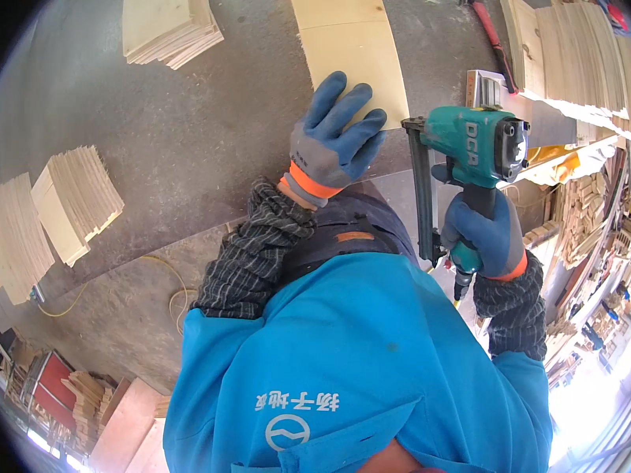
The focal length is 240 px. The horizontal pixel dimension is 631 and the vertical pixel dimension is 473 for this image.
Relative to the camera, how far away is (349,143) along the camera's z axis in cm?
25.7

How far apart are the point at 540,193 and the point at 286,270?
238.0 cm

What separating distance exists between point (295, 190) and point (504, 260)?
0.267 meters

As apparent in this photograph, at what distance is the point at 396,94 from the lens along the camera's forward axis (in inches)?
10.24

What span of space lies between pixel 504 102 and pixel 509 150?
1.750 ft

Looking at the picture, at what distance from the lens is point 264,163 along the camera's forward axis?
474 mm

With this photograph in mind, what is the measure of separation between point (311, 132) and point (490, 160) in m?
0.193

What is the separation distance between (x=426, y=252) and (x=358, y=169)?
0.163m

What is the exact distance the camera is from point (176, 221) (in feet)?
1.654

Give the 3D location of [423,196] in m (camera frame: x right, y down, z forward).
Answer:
(0.141, -0.054, 0.294)

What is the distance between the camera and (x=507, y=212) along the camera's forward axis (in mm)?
194

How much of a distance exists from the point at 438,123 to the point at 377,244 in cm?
22.8

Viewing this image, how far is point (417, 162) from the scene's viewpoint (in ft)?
0.890

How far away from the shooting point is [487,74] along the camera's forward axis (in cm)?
37.6

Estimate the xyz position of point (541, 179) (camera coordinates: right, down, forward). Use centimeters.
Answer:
(156.0, -41.6, 110.7)

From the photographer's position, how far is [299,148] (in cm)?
28.2

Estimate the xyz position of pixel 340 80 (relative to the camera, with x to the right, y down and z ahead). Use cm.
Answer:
(2.5, -17.9, 23.6)

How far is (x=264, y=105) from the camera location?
16.39 inches
